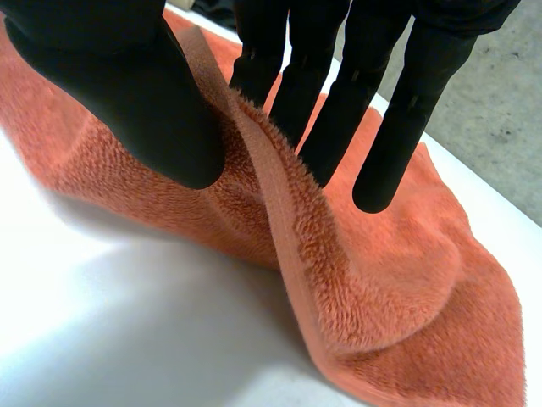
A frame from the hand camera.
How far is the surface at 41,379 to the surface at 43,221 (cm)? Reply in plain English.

A string stretched from the surface at 41,379 to the surface at 43,221 would measure 6.5 cm.

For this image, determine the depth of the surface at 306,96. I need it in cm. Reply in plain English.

The depth of the surface at 306,96 is 13.2 cm.

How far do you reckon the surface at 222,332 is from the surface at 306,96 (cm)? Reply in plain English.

As the crow flies, the surface at 222,332 to the surface at 306,96 is 10.6 cm.

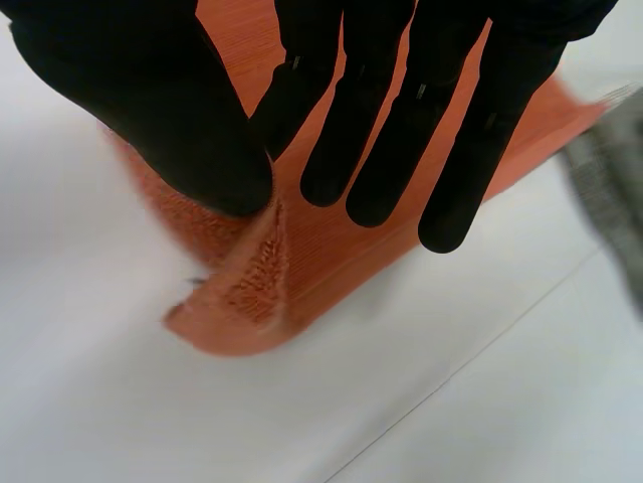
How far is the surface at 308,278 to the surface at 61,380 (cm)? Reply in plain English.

A string stretched from the surface at 308,278 to the surface at 61,380 would measure 13.1 cm.

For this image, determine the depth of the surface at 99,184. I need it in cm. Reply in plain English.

The depth of the surface at 99,184 is 21.4 cm.

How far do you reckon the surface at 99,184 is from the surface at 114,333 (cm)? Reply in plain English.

As the crow flies, the surface at 99,184 to the surface at 114,333 is 8.0 cm.

